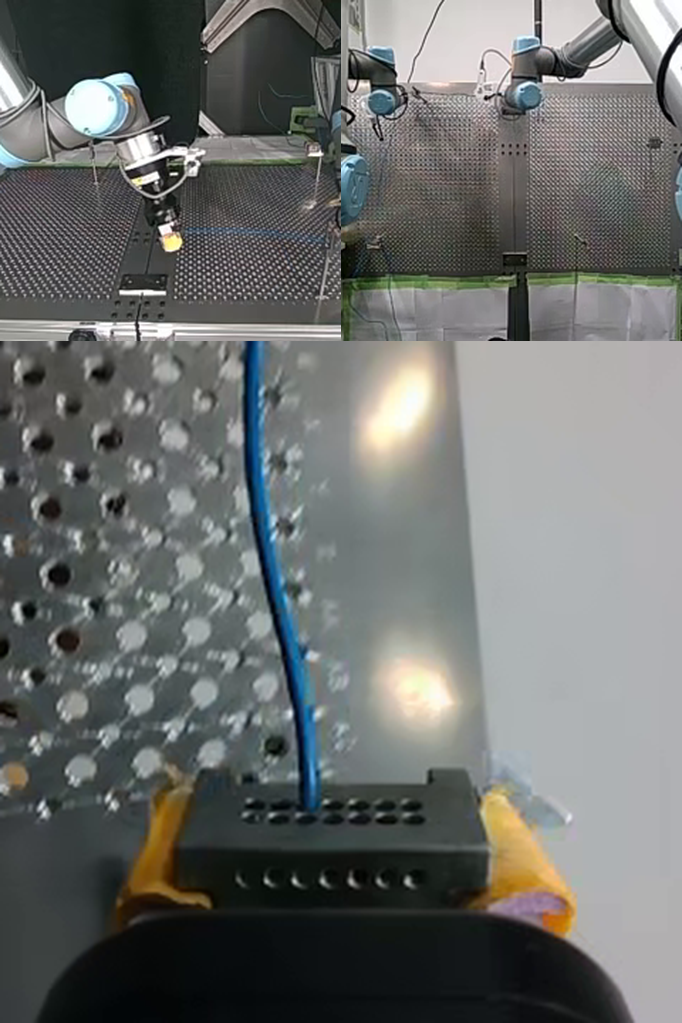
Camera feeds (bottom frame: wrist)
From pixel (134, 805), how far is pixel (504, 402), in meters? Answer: About 0.183 metres.
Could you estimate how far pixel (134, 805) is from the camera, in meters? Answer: About 0.262 metres.
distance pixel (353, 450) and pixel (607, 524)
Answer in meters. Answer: About 0.098 metres.
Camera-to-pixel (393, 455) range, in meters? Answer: About 0.278 metres.
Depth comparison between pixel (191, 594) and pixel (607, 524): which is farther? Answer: Pixel (607, 524).
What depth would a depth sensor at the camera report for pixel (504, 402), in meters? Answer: About 0.298 metres.
